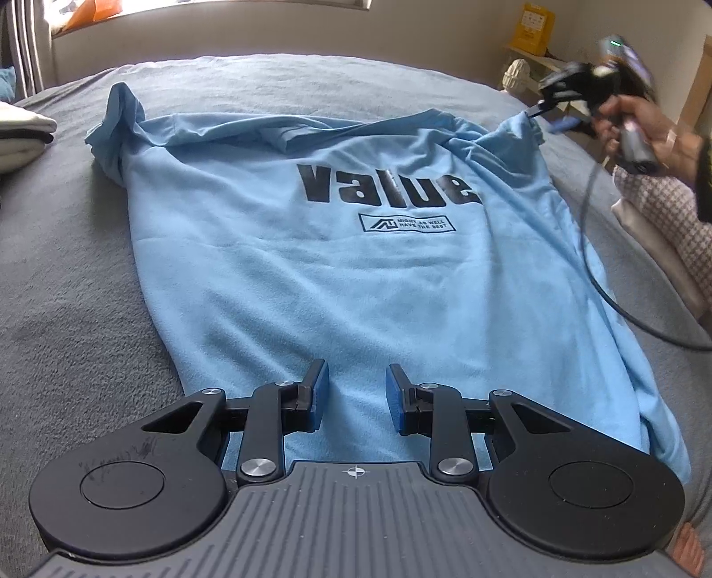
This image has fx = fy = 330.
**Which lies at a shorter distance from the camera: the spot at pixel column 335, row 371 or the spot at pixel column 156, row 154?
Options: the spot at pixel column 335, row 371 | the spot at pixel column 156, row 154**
the spot at pixel column 335, row 371

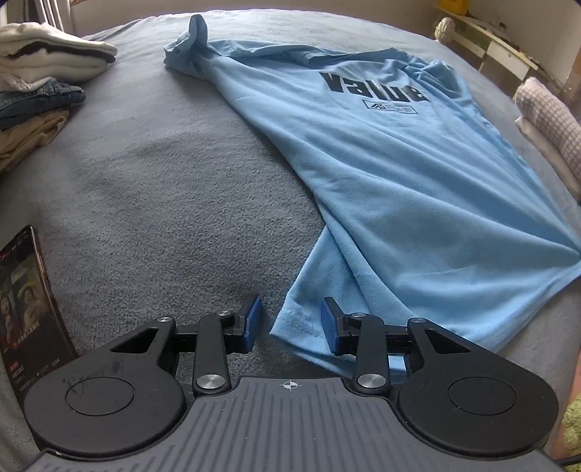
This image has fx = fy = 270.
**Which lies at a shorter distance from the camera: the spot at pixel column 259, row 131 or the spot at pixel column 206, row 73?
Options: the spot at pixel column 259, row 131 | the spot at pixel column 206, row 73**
the spot at pixel column 259, row 131

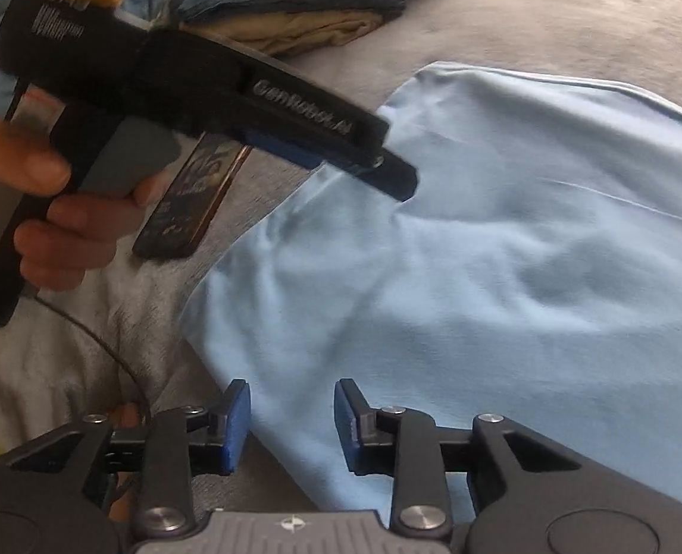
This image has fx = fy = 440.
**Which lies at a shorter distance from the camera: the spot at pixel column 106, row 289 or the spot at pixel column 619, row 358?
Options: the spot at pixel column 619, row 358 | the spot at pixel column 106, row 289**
the spot at pixel column 619, row 358

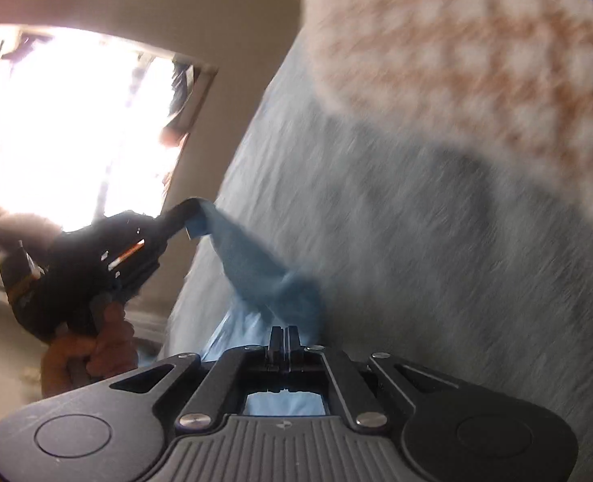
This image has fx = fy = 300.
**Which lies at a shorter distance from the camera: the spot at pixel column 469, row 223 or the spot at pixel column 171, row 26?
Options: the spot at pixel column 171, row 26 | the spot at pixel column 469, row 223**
the spot at pixel column 469, row 223

